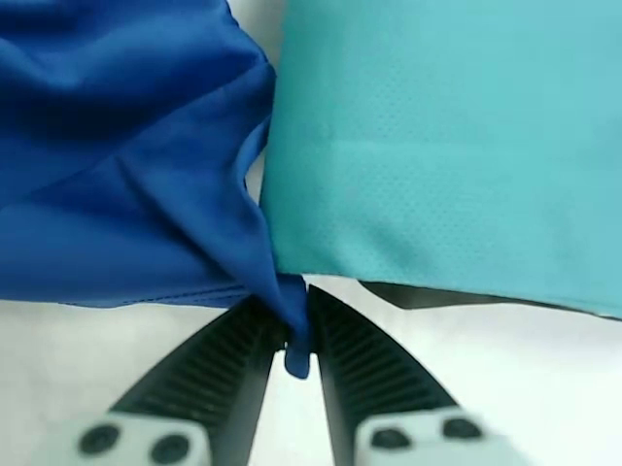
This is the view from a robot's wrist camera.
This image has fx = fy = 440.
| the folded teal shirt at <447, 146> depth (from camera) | 0.090 m. |
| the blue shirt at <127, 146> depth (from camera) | 0.148 m. |
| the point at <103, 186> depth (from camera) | 0.147 m. |
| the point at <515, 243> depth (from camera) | 0.089 m. |
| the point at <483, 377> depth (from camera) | 0.172 m. |
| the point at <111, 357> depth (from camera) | 0.166 m. |
